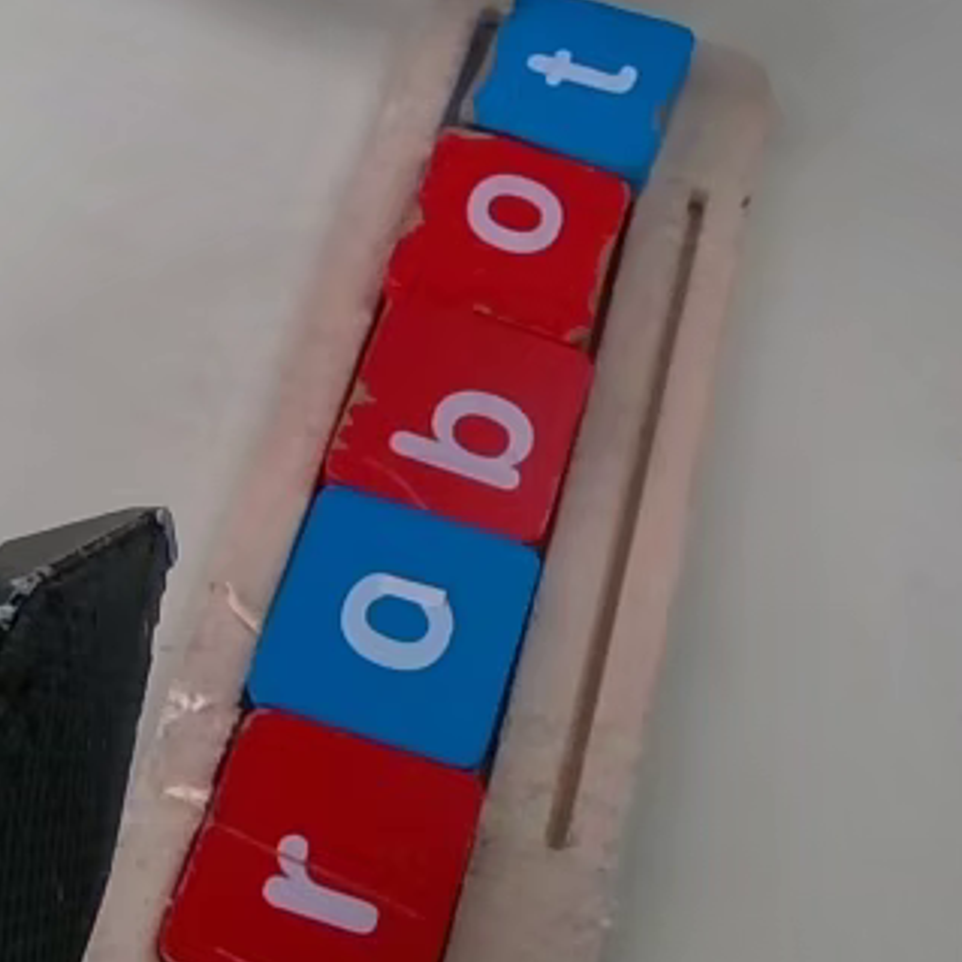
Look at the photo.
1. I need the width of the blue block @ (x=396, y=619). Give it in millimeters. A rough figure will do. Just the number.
30
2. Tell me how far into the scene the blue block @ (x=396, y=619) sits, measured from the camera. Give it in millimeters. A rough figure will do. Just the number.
149
